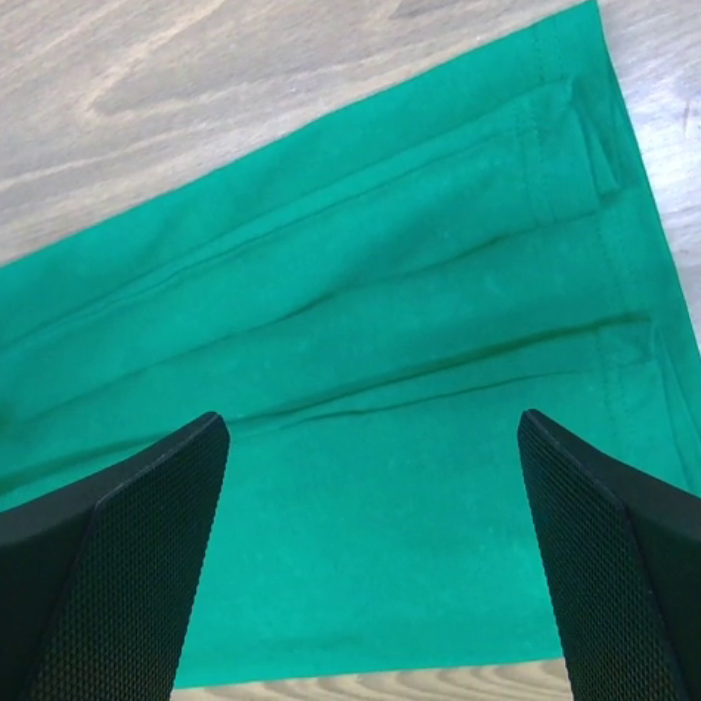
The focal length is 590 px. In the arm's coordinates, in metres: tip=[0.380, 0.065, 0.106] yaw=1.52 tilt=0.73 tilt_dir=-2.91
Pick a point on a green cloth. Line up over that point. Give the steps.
Green cloth: pixel (436, 264)
Going straight down, the gripper lands at: (431, 362)
Gap right in the image ~ 0.002 m
Gap up in the image ~ 0.038 m
Image right, in the arm's axes = (cos(yaw), sin(yaw)) = (cos(1.52), sin(1.52)) = (0.051, 0.999)
Image up, in the arm's axes = (-sin(yaw), cos(yaw)) = (-0.999, 0.051)
Move = gap right * image right + gap up * image up = 0.002 * (0.051, 0.999) + 0.038 * (-0.999, 0.051) = (-0.038, 0.004) m
New position = tip + move = (0.380, 0.065) + (-0.038, 0.004) = (0.342, 0.069) m
Length of the move = sqrt((-0.038)**2 + 0.004**2) = 0.038 m
Lined up before moving (within 0.02 m)? 0.038 >= 0.02, so no
